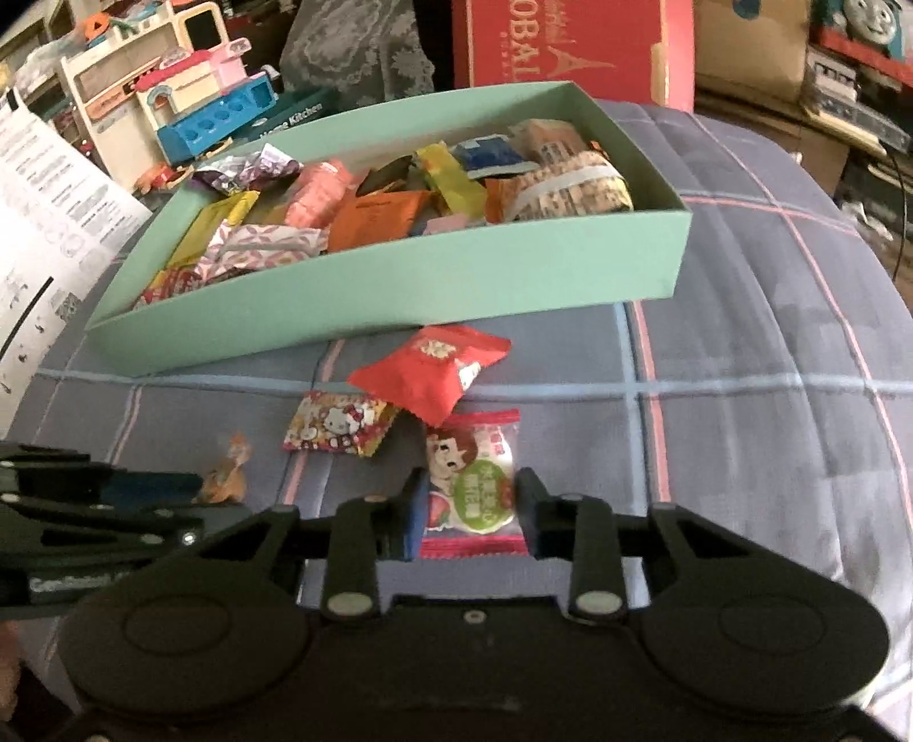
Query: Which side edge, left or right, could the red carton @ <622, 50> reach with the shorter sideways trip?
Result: Right.
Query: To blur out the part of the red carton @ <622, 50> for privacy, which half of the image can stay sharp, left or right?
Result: Left.
